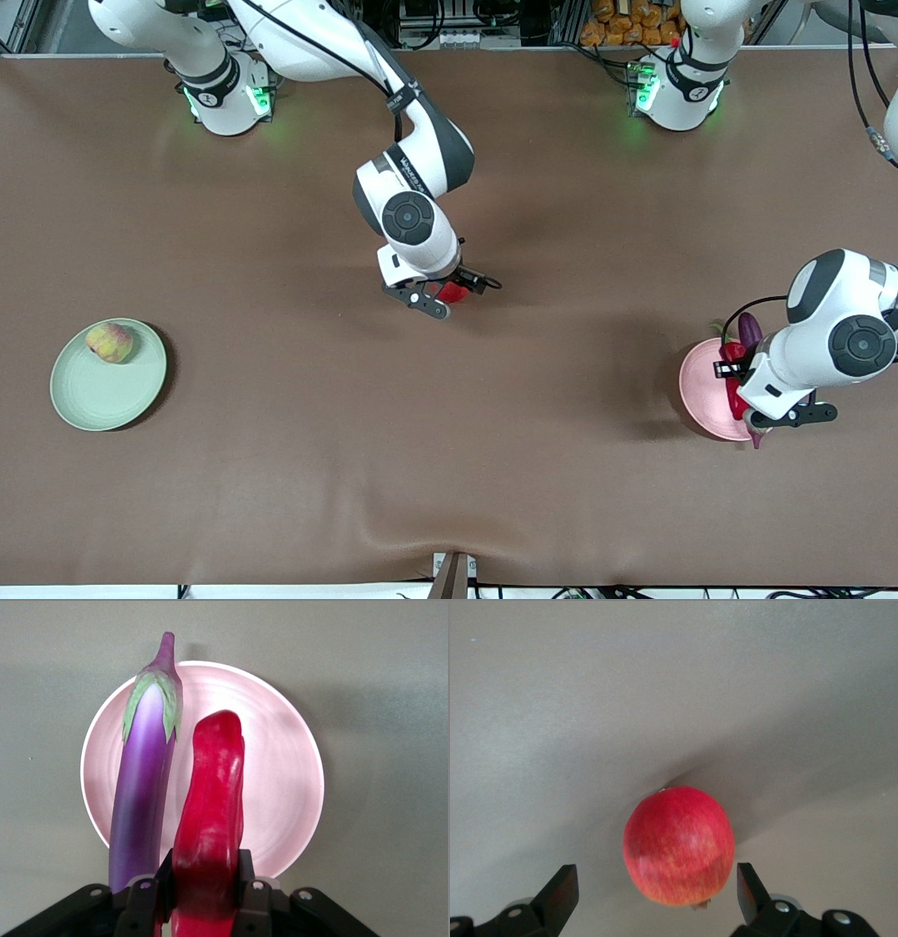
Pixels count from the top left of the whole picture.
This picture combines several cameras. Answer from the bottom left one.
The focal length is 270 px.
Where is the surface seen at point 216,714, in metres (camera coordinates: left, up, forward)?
(0.005, 0.030, 0.141)

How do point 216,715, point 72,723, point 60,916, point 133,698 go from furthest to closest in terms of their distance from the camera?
point 72,723 → point 133,698 → point 216,715 → point 60,916

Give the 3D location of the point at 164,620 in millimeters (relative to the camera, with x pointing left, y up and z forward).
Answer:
(49, 119, 213)

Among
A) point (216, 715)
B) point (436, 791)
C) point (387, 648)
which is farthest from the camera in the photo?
point (436, 791)

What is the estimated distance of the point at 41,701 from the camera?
0.243 metres

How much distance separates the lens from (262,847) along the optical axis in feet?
0.797

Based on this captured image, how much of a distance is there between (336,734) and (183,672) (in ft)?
0.427

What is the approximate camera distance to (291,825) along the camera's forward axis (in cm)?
22.9

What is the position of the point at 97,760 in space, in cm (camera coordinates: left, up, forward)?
(10.9, 1.0, 22.9)

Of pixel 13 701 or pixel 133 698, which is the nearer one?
pixel 133 698

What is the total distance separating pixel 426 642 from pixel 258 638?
0.122 meters

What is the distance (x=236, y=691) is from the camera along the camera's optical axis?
0.208 meters

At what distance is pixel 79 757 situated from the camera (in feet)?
0.830

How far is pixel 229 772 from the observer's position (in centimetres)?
13.1

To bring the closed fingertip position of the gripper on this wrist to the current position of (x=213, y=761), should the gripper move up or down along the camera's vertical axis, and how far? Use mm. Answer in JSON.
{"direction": "up", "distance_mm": 67}

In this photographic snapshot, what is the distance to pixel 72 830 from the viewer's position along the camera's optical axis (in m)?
0.275

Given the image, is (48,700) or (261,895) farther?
(48,700)

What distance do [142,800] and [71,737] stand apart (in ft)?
0.384

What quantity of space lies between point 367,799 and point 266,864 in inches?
4.09

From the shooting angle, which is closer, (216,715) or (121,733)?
(216,715)

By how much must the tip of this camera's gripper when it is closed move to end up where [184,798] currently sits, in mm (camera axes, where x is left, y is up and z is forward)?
(28, 38, 83)

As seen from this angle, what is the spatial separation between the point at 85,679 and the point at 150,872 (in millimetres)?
171

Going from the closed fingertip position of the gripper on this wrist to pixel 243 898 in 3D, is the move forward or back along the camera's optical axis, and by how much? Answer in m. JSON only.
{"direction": "back", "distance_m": 0.057}

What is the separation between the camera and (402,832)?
235 mm

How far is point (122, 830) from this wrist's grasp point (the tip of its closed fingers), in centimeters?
7.1

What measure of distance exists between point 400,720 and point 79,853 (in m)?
0.325

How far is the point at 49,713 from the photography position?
0.804 feet
